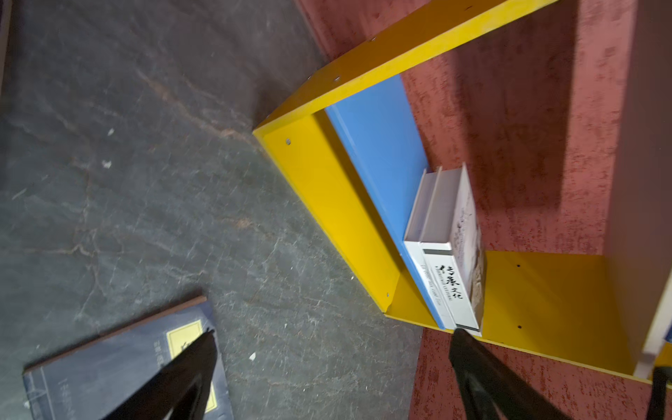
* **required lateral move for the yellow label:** Left.
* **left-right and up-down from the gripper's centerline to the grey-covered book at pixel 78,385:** Left by 0.21 m, then down by 0.12 m.
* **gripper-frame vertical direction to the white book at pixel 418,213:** Down.
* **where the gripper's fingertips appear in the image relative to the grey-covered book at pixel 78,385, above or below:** Above.
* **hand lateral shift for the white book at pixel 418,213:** Right by 0.14 m.
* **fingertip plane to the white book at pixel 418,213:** 0.28 m.
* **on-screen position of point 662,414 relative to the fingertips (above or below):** Below.
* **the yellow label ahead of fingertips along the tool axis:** 0.10 m.
